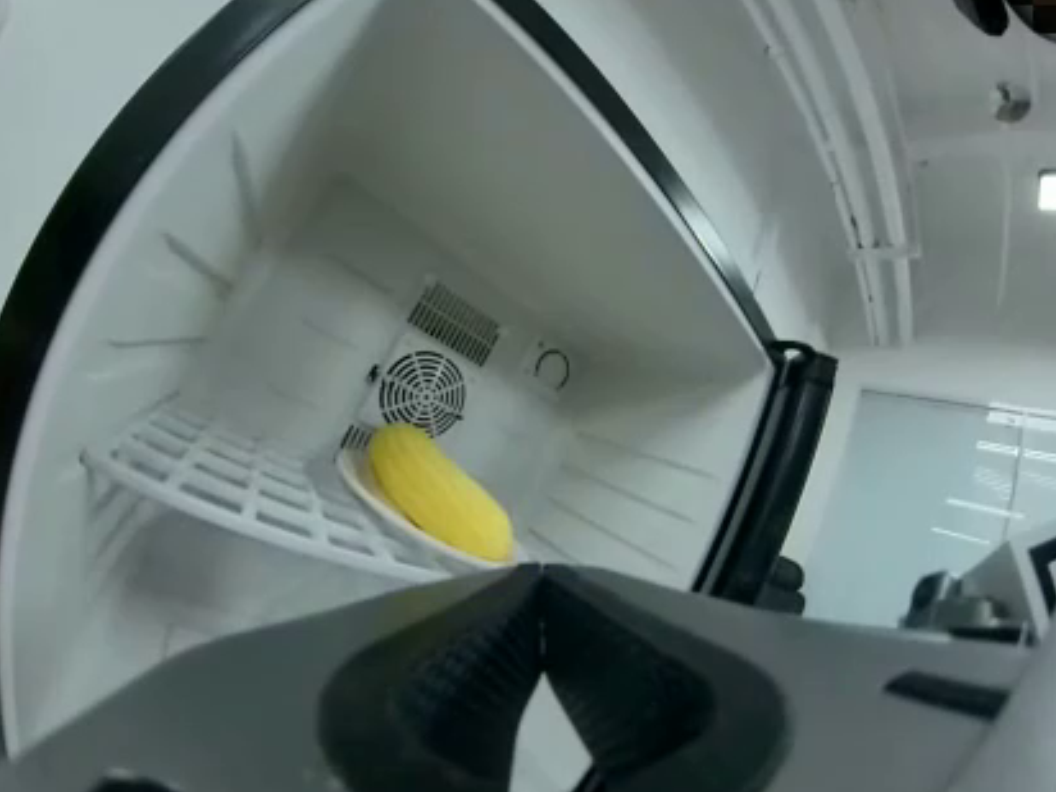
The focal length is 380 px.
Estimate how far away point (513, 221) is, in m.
0.268
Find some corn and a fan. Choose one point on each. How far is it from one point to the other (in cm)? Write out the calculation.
Corn: at (449, 506), depth ≈ 21.9 cm
Fan: at (421, 393), depth ≈ 33.5 cm
Offset in the image plane ≈ 8.2 cm
Depth offset = 33.5 − 21.9 = 11.6 cm
Total distance = √(offset in the image plane² + depth offset²) = √(8.2² + 11.6²) = 14.2 cm
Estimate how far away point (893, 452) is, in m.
2.086
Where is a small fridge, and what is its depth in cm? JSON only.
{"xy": [380, 201], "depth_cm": 29.8}
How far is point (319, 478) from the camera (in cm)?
24.2
